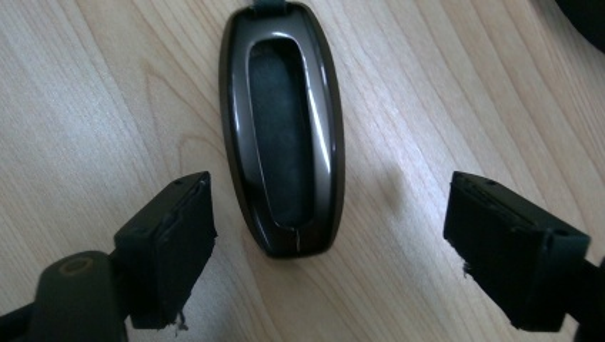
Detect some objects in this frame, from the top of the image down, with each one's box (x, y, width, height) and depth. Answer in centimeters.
black oval plastic case: [220, 1, 124, 257]; 10.8 cm
black object: [444, 172, 161, 169]; 7.3 cm
black object: [0, 172, 217, 170]; 7.3 cm

